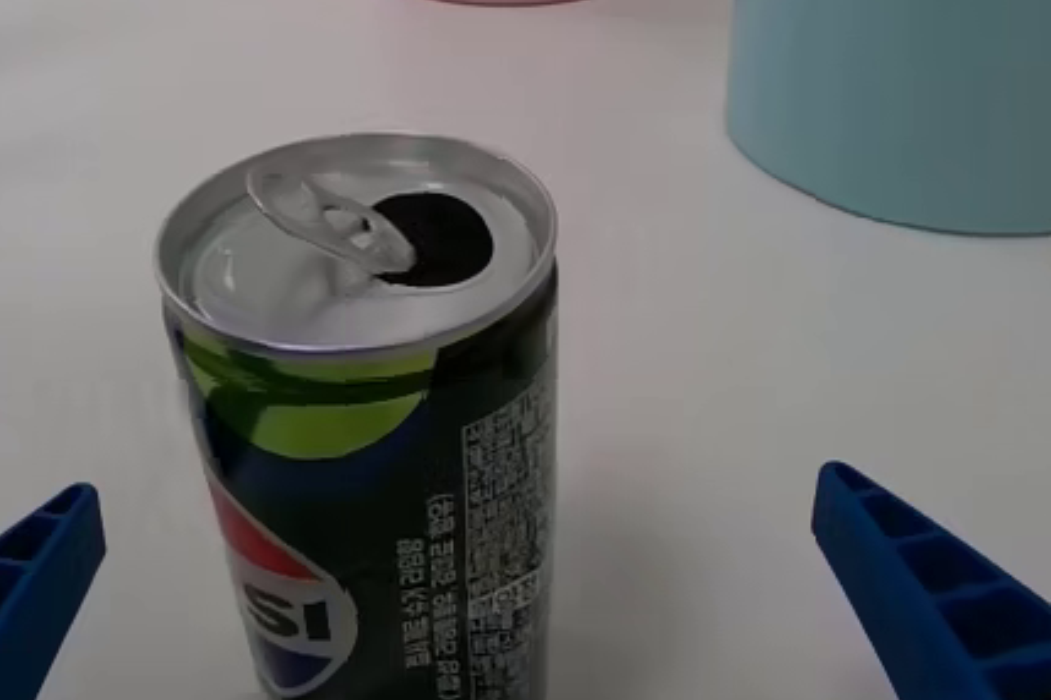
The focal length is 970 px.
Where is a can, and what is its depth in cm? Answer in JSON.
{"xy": [371, 383], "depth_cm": 10.8}
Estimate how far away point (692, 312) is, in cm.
27.8
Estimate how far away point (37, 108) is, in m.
0.417
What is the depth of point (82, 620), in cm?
19.6
